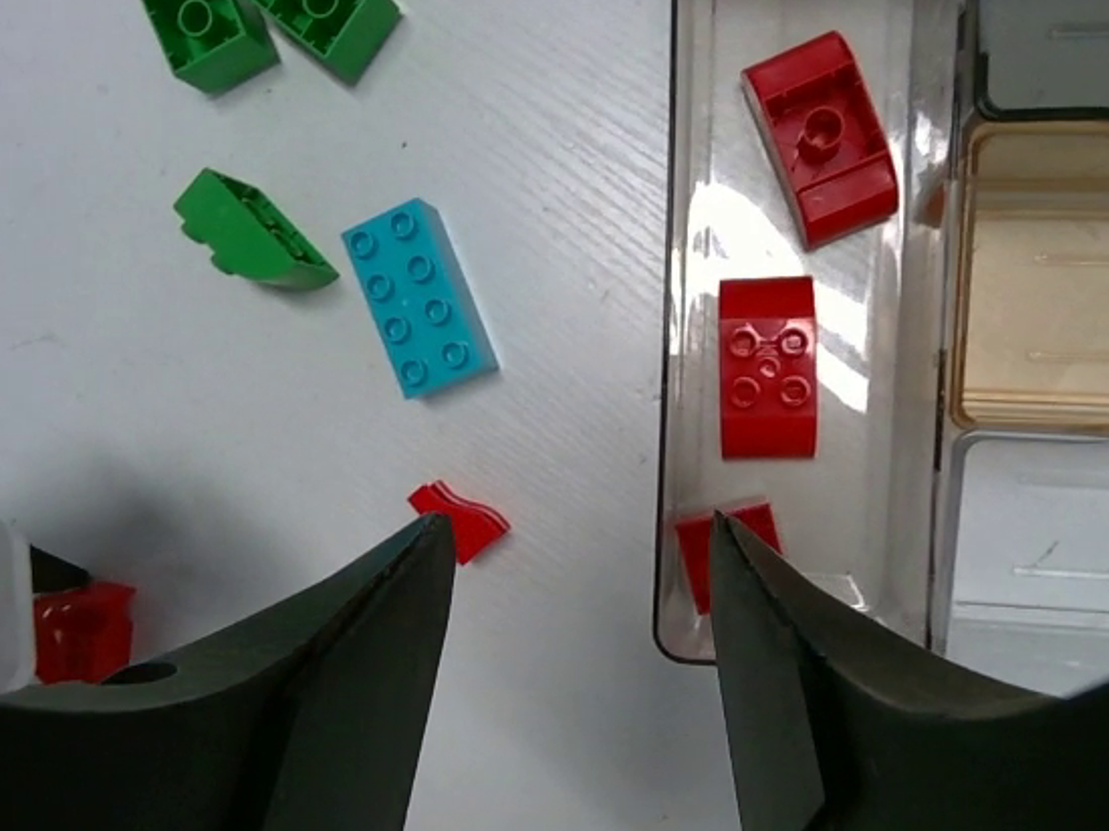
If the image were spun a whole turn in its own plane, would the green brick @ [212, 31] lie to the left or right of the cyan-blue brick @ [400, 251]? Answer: left
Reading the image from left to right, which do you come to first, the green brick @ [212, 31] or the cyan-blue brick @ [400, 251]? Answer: the green brick
